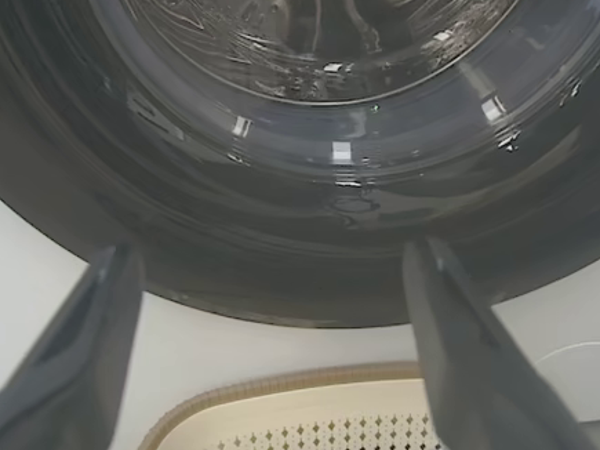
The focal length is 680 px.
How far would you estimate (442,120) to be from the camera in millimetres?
418

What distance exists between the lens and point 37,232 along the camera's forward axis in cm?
41.5

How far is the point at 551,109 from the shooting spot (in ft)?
1.261

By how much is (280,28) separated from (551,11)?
157 millimetres

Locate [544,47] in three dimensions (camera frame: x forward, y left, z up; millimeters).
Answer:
(394, -143, 104)

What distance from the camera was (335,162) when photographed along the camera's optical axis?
0.417 meters

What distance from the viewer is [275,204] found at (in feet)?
1.301

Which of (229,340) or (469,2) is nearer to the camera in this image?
(469,2)

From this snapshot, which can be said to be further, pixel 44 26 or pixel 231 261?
pixel 231 261

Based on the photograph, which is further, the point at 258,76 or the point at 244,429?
the point at 244,429

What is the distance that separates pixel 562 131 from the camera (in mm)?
382

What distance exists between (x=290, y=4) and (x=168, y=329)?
0.766 feet

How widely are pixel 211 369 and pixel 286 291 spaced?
0.125 metres

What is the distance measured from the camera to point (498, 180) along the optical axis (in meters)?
0.397

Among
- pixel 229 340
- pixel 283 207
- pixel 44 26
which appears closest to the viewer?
pixel 44 26

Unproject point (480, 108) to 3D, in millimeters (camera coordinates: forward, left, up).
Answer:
(412, -109, 71)

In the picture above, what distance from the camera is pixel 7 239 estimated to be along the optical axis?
16.36 inches

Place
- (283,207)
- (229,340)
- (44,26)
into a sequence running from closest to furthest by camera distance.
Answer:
(44,26), (283,207), (229,340)

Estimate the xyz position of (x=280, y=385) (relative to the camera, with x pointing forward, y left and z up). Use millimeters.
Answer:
(521, 15, -116)

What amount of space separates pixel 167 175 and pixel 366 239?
4.75 inches

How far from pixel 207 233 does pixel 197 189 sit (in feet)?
0.088

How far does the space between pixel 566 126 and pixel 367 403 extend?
26.0 cm

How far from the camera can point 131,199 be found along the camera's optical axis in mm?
374
